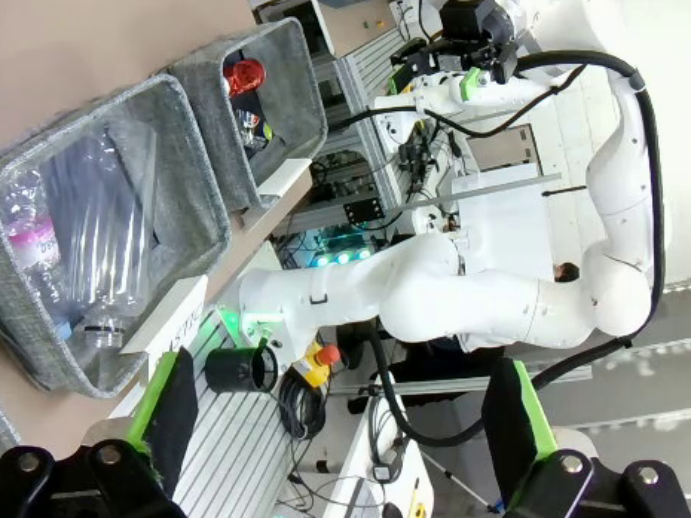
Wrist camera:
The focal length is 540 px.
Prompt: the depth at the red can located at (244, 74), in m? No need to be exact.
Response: 0.79m.

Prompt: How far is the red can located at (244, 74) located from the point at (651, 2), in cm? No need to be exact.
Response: 277cm.

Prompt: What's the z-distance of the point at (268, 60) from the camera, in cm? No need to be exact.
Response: 86cm.

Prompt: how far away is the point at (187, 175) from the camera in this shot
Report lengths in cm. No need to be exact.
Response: 60cm.

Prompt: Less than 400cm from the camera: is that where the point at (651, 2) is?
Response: Yes.

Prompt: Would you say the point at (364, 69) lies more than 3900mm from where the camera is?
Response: No.

